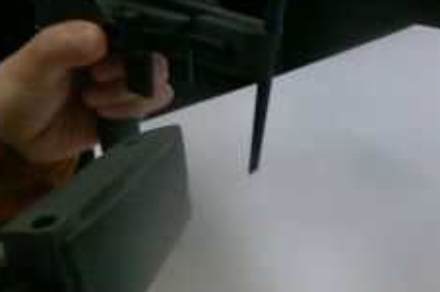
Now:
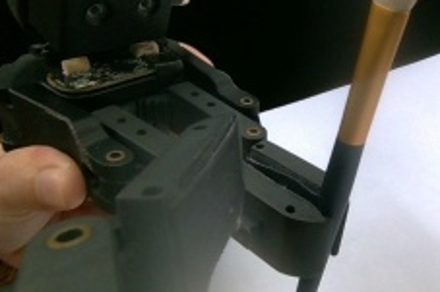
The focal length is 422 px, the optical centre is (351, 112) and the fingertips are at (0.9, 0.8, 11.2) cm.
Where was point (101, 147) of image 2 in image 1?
[120, 9]
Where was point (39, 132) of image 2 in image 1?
[68, 12]
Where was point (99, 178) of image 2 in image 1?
[120, 28]
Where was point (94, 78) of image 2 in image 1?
out of view
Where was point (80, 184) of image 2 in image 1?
[103, 38]
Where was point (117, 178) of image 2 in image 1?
[132, 26]
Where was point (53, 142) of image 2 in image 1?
[79, 15]
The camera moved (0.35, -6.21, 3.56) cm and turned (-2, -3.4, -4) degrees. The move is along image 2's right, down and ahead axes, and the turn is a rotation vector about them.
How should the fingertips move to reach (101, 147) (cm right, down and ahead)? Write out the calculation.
Same point in image 1: (120, 9)
Lens distortion: small
Corrected for the turn = (120, 9) rotated by (2, 3.4, 4) degrees = (158, -18)
Disparity in y = -18 - 147 = -165 px
Pixels from centre = -18 - 112 = -130 px
Depth = (focal length · move down - pixels from centre · move ahead) / disparity = (422 · (-6.21) - (-130) · 3.56) / (-165) = (-2620.62 - (-462.8)) / (-165) = -2157.82 / (-165) = 13.1 cm
Right of the camera = (x - centre x) · depth / focal length = (101 - 351) · 13.1 / 422 = -7.8 cm
Down from the camera = (y - centre y) · depth / focal length = (147 - 112) · 13.1 / 422 = 1.1 cm
From the fingertips = (right, down, depth) - fingertips = (-7.8, 1.1, 13.1) - (0.9, 0.8, 11.2) = (-8.7, 0.3, 1.9) cm
Is that point where the fingertips would close? no
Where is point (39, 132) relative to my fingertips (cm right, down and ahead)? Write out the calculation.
Same point in image 1: (68, 12)
Lens distortion: small
Corrected for the turn = (68, 12) rotated by (2, 3.4, 4) degrees = (108, -18)
Disparity in y = -18 - 132 = -150 px
Pixels from centre = -18 - 112 = -130 px
Depth = (focal length · move down - pixels from centre · move ahead) / disparity = (422 · (-6.21) - (-130) · 3.56) / (-150) = (-2620.62 - (-462.8)) / (-150) = -2157.82 / (-150) = 14.4 cm
Right of the camera ≈ -10.8 cm
Down from the camera ≈ 0.7 cm
From the fingertips = (right, down, depth) - fingertips = (-10.8, 0.7, 14.4) - (0.9, 0.8, 11.2) = (-11.7, -0.1, 3.2) cm
Is that point where the fingertips would close? no
